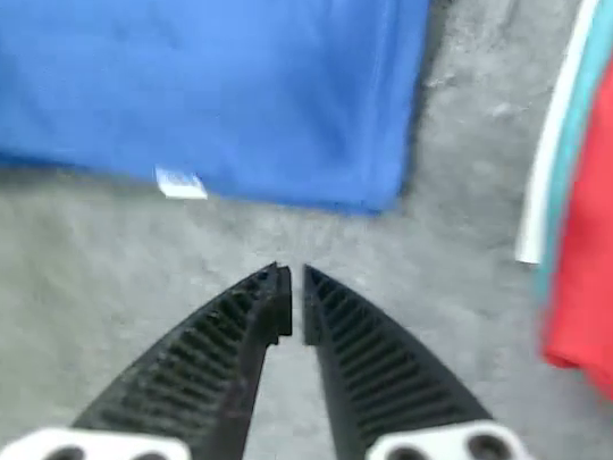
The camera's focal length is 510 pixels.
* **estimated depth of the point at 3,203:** 0.212 m
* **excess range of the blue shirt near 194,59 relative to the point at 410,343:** 0.093 m
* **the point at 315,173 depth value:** 0.197 m
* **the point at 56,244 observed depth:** 0.212 m
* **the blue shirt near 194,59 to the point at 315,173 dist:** 0.063 m
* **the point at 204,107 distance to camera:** 0.199 m
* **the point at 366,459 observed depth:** 0.079 m
